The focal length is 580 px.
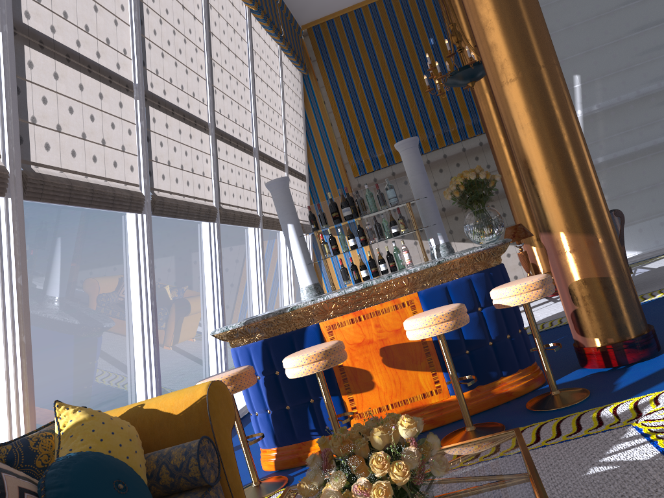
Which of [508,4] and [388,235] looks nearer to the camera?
[508,4]

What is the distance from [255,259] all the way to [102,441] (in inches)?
214

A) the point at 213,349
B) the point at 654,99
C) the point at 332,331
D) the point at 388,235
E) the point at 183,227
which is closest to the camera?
the point at 332,331

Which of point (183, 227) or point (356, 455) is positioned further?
point (183, 227)

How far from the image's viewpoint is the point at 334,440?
1.68 m

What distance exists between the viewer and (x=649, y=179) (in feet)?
31.4

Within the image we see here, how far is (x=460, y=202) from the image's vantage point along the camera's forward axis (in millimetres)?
4130

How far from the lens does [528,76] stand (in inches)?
157

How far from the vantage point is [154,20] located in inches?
204

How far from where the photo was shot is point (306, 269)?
5.20m

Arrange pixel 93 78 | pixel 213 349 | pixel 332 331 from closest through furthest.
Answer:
pixel 332 331, pixel 93 78, pixel 213 349

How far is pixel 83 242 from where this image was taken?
2407cm

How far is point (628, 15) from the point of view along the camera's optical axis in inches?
379

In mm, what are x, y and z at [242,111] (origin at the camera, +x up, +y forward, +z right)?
(1848, 7384, -1305)

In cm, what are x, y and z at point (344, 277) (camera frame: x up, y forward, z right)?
(-20, 512, 0)

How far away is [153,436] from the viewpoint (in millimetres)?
2736

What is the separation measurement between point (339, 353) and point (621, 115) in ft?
27.4

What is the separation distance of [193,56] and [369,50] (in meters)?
5.12

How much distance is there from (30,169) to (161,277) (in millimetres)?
23260

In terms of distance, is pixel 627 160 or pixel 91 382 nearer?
pixel 627 160

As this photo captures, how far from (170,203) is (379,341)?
2448mm

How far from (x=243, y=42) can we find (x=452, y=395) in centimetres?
564

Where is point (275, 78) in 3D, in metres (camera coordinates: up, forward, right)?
(2.76, 9.00, -1.07)
